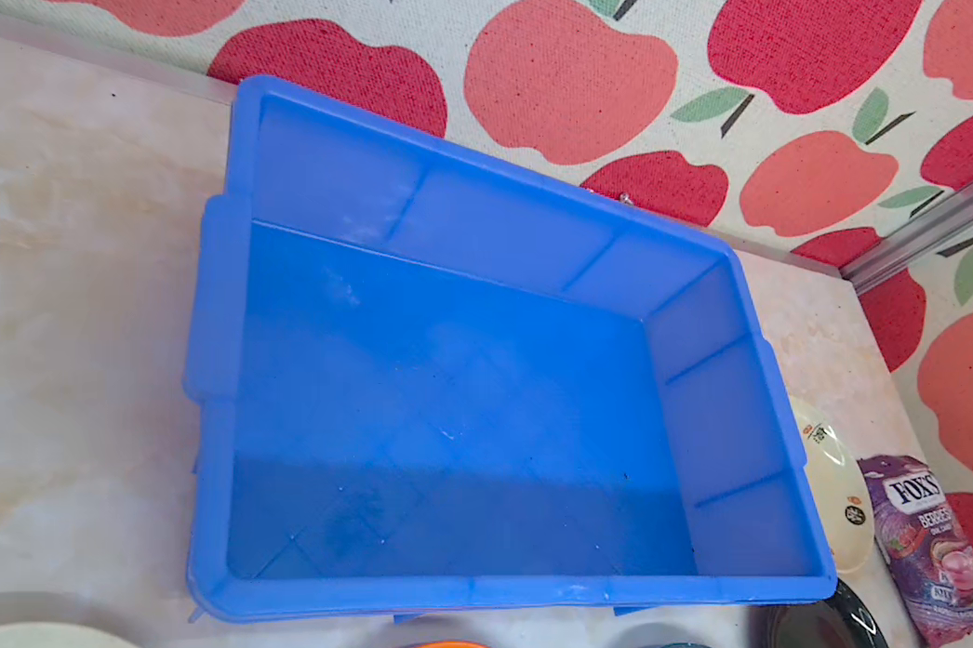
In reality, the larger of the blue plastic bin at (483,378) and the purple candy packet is the blue plastic bin.
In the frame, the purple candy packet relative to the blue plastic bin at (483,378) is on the right.
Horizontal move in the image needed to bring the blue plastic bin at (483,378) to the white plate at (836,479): right.
